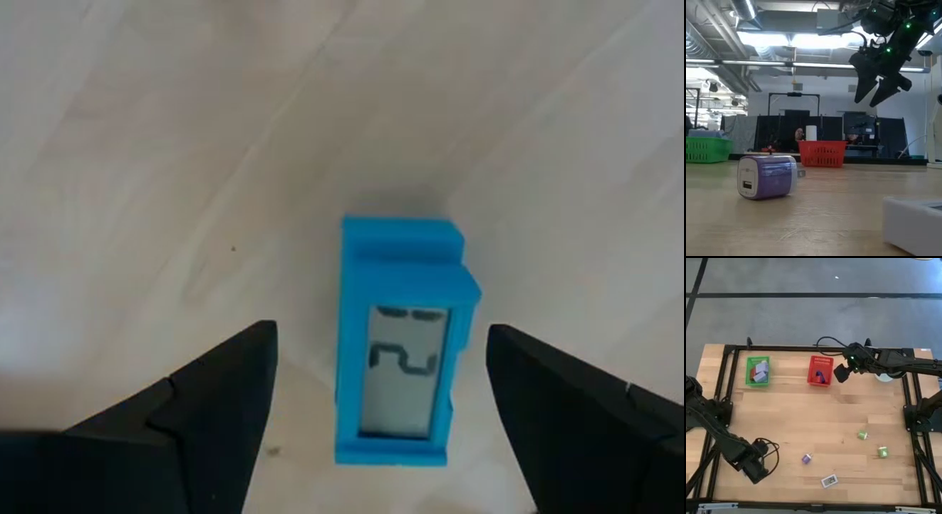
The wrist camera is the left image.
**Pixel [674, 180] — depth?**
142mm

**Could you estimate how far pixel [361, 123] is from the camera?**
133mm

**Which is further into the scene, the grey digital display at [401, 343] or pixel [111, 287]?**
Pixel [111, 287]

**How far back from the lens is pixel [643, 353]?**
167mm

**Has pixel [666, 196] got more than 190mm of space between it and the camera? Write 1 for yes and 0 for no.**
0

